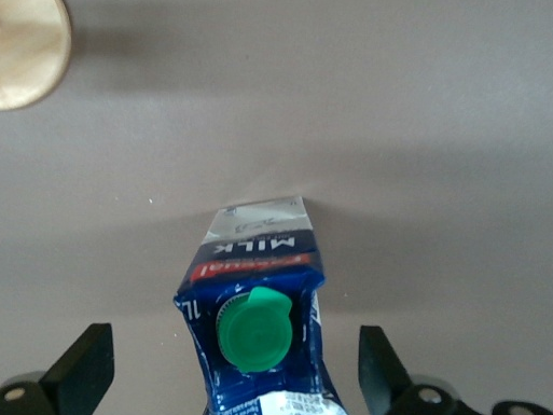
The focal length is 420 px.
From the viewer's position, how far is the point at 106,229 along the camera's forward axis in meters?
0.369

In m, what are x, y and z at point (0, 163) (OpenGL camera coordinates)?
(-0.242, 0.039, -0.354)

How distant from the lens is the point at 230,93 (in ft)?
1.150

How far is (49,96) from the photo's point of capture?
34.4cm

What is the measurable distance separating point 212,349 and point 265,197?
7.99 inches

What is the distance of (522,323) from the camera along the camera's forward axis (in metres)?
0.404

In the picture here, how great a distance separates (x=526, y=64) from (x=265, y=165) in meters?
0.238

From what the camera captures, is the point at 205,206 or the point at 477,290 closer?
the point at 205,206

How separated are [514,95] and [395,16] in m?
0.124

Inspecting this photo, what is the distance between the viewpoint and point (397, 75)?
1.159ft

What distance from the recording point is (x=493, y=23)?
1.142 ft

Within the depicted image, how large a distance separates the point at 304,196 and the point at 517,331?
242 mm

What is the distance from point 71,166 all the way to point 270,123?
6.98 inches

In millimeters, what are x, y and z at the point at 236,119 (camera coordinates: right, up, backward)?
(-34, 76, -355)

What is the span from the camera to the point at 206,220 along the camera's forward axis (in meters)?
0.372

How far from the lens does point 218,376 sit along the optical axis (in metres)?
0.180

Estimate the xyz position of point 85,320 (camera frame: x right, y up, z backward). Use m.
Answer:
(-0.178, -0.106, -0.386)

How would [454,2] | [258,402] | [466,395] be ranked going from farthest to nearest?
1. [466,395]
2. [454,2]
3. [258,402]

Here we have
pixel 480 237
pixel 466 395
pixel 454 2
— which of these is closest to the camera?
pixel 454 2

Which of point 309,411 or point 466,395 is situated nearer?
point 309,411

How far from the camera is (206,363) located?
0.590ft

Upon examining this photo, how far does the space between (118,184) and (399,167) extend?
248mm
